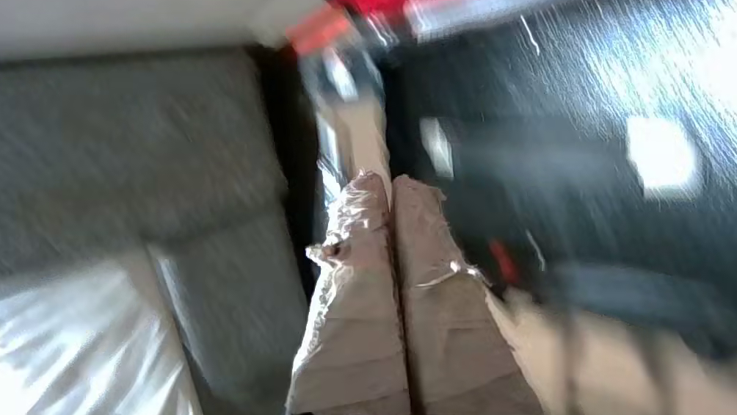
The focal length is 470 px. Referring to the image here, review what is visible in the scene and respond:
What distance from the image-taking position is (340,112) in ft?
2.50

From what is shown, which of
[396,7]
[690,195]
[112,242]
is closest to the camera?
[690,195]

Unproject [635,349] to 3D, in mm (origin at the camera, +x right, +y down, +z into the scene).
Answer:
(259, 139, 465)

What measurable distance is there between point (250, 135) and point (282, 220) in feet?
0.50

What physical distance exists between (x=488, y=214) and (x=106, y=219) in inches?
19.89

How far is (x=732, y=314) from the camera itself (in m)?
0.26

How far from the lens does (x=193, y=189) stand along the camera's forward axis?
26.96 inches

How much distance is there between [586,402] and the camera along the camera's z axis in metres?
0.52

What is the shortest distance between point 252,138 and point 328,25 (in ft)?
0.67

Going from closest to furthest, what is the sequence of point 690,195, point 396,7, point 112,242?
point 690,195, point 396,7, point 112,242

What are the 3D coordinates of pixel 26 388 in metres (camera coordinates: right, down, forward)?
(-0.465, 0.245, 0.606)

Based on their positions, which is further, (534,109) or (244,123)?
(244,123)

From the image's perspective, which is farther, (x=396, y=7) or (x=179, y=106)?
(x=179, y=106)

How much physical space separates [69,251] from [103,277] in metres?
0.06

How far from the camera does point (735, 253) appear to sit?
0.25m

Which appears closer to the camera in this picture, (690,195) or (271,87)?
(690,195)

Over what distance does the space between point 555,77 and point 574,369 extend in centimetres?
35.8

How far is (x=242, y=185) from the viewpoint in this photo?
0.73 meters

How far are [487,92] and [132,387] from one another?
62.9cm

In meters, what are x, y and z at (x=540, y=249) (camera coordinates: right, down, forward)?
(0.126, 0.031, 0.352)

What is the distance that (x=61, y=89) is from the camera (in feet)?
1.94

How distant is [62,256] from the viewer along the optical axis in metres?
0.59

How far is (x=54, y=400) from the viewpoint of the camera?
2.034 ft
